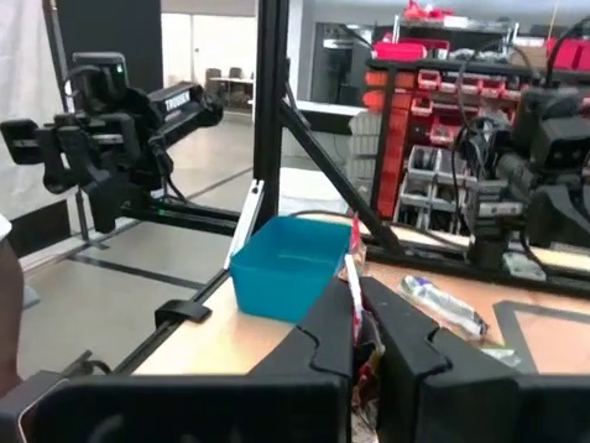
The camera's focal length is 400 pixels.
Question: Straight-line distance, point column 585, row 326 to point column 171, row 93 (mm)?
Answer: 760 mm

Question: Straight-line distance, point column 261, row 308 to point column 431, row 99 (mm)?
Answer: 2055 mm

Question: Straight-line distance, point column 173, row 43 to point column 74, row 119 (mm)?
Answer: 4133 mm

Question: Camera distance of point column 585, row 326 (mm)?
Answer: 488 mm

